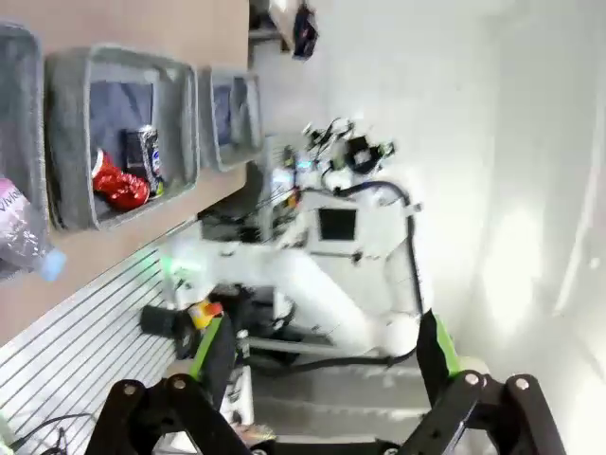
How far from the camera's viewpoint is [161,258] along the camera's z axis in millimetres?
879

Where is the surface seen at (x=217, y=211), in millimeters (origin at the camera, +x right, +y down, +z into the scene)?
(-404, -95, 1525)

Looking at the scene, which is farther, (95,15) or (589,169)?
(589,169)

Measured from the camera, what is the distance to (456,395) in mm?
85

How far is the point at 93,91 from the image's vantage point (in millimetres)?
380

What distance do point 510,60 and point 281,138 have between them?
2.470 m

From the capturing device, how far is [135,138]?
45.9 centimetres

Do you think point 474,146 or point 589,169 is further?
point 474,146

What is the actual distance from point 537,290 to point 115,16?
302.5 centimetres

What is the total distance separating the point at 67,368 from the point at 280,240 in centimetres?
179.1

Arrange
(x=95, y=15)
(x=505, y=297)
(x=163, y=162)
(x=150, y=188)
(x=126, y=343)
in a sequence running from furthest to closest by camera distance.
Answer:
1. (x=505, y=297)
2. (x=126, y=343)
3. (x=163, y=162)
4. (x=150, y=188)
5. (x=95, y=15)

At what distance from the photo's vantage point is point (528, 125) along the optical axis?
2.487 metres

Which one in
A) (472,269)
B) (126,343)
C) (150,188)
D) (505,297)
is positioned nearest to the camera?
(150,188)

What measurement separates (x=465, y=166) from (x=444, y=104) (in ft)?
2.322

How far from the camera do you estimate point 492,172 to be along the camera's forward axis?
333.9cm

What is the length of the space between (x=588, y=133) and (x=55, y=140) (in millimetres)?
2593

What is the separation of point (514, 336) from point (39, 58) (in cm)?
338.4

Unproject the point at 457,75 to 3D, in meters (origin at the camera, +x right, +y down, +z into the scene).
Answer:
(1.600, -1.660, 3.121)

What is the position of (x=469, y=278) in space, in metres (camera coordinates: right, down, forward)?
(1.986, 0.553, 3.843)

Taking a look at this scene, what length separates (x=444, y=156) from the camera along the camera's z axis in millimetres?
3439

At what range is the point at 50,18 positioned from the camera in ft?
0.887

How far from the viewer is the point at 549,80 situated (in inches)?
80.15

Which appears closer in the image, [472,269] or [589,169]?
[589,169]
